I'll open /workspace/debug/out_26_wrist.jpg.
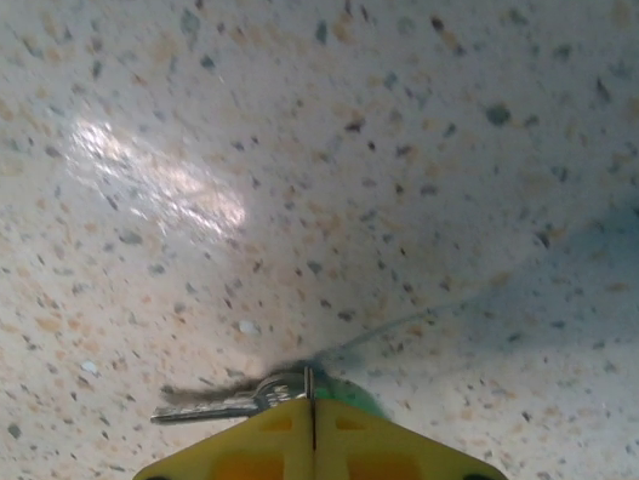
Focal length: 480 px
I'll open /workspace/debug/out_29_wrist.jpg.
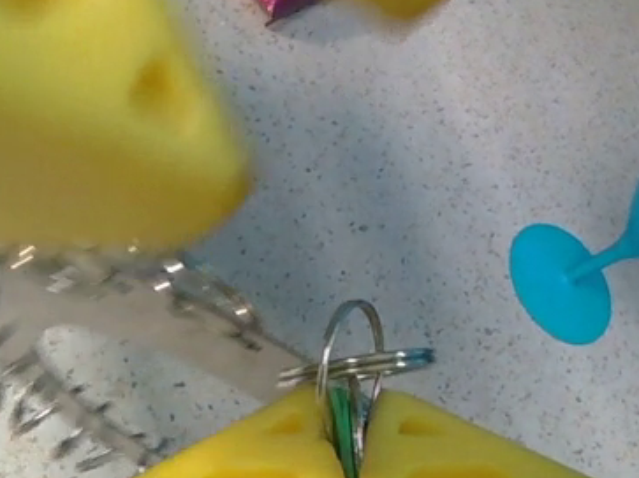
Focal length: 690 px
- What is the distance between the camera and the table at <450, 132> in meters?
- Depth: 0.418 m.
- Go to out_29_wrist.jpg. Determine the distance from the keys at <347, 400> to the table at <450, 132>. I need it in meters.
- Around 0.348 m, point to point.
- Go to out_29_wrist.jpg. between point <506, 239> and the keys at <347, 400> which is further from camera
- It's point <506, 239>.
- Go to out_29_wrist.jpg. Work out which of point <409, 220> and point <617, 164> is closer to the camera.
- Point <409, 220>, by the look of it.
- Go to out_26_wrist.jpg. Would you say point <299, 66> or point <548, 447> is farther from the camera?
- Point <548, 447>, it's more distant.
